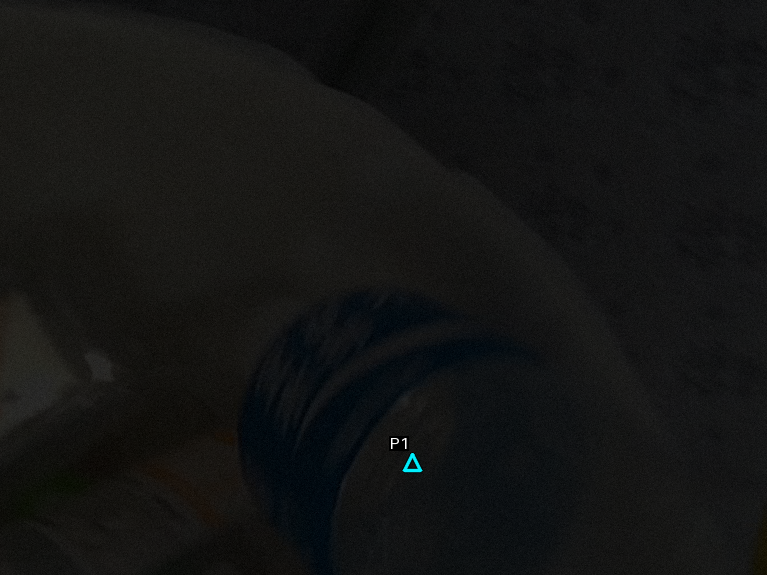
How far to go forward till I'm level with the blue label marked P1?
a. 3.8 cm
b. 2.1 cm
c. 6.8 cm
c

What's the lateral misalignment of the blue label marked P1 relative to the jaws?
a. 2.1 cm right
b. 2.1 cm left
a

